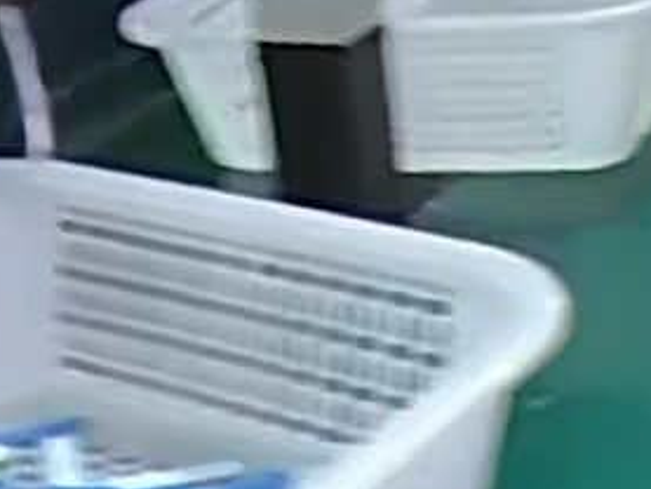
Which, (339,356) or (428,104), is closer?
(339,356)

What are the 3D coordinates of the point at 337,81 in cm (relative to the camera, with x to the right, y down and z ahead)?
(0.5, -6.8, 69.8)

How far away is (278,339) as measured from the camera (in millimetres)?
549

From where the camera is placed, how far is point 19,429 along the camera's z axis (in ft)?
1.962

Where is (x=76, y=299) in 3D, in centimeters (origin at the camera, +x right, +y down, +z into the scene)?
(-8.8, 2.0, 60.1)

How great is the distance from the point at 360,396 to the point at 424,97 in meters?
0.256

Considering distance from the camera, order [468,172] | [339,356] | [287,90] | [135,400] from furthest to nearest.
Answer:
[468,172] → [287,90] → [135,400] → [339,356]

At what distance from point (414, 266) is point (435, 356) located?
28mm

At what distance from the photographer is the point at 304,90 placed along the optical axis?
71.0 centimetres

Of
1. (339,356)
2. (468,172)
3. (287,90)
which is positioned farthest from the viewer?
(468,172)

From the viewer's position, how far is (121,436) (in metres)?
0.591

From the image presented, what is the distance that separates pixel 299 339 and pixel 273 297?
0.017 metres

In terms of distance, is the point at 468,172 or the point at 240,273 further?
the point at 468,172

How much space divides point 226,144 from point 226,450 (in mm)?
282

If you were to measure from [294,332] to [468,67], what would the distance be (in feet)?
0.744

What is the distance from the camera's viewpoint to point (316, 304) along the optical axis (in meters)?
0.535

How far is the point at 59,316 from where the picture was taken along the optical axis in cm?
60.4

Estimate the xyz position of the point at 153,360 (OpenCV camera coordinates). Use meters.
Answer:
(-0.059, 0.040, 0.584)

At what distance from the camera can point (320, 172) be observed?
780mm

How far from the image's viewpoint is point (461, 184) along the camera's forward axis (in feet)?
2.596

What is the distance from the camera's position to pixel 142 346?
0.586 metres
